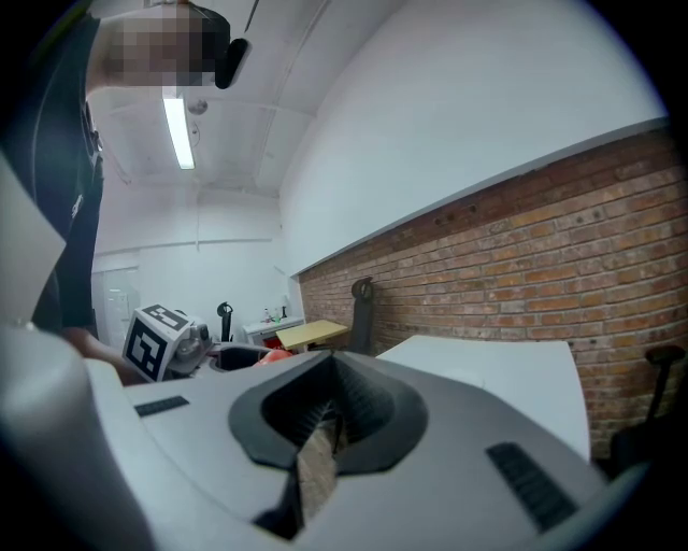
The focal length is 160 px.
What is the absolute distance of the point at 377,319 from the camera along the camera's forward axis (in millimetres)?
1172

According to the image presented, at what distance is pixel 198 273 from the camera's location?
179.2 centimetres

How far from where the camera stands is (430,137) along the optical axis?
55.9 centimetres

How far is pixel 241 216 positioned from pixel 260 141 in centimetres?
114.8

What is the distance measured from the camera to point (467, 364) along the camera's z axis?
1.578ft

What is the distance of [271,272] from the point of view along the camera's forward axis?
7.757 feet

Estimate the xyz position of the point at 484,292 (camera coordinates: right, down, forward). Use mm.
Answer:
(631, 80, 594)

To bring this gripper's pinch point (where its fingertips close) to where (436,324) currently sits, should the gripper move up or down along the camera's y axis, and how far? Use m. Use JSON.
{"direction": "down", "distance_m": 0.221}

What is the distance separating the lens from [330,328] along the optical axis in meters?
1.470

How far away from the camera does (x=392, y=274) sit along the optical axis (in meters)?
1.032

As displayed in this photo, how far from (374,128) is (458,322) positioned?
120.5 cm

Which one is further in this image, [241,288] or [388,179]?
[241,288]

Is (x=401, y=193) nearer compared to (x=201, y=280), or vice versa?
(x=401, y=193)

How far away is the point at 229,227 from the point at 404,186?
2444 mm

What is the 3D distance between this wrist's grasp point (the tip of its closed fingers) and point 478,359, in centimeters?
69.9

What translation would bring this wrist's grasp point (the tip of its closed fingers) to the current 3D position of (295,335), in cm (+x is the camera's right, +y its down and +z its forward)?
(-43.8, 50.4, 129.5)

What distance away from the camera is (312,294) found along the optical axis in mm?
2128

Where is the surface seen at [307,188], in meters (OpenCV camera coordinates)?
(-0.386, -0.922, 1.612)

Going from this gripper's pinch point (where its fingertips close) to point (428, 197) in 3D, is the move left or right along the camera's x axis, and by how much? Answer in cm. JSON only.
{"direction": "right", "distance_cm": 38.7}

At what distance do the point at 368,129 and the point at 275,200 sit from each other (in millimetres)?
2198

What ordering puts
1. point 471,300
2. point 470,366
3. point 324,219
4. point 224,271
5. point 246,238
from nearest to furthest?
point 470,366 → point 471,300 → point 324,219 → point 224,271 → point 246,238

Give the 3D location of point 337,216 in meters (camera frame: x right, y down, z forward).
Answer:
(-0.053, -0.454, 1.239)

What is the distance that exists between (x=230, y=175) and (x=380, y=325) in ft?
9.204

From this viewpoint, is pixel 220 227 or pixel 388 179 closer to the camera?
pixel 388 179

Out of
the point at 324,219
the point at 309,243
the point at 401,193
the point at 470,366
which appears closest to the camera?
the point at 470,366

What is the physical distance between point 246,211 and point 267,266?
3.124 feet

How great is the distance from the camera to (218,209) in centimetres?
201.5
